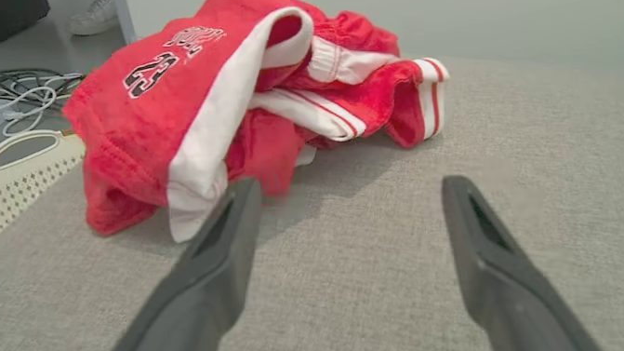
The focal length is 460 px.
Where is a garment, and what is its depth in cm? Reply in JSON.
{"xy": [235, 89], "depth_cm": 19.3}
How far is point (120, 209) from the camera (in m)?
0.25
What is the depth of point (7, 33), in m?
1.50
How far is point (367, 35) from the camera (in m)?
0.26
